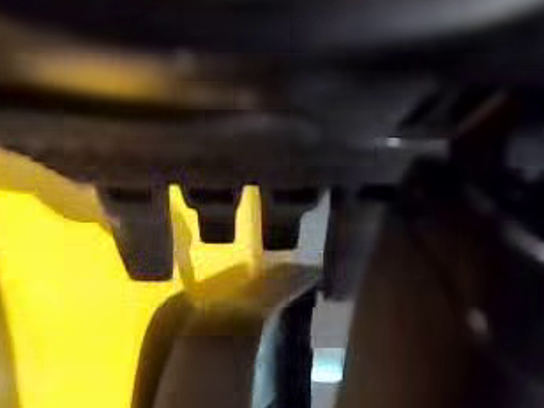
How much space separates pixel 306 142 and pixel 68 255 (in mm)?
98

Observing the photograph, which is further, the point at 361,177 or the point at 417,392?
the point at 361,177

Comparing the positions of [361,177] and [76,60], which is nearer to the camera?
[76,60]

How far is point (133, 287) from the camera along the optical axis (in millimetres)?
172

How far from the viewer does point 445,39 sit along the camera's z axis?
0.047 m

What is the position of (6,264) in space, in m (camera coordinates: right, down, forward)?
(-0.059, 0.013, 0.114)

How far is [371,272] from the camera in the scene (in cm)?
6.6

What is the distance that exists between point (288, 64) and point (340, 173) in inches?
1.14

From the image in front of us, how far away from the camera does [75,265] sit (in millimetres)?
141

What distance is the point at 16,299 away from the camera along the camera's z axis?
117mm

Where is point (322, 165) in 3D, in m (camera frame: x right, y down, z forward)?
(0.007, -0.005, 0.071)

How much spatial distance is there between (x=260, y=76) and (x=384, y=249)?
27mm

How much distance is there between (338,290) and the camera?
0.127 meters

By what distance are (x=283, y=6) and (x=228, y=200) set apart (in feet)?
0.256

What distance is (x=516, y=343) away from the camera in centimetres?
4.4

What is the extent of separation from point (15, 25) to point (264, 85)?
21 mm

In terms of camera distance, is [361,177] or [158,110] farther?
[361,177]

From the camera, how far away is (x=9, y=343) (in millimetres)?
113

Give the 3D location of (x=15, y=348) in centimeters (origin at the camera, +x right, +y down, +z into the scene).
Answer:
(-5.9, 3.3, 11.5)

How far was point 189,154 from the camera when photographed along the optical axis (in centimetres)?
6.8
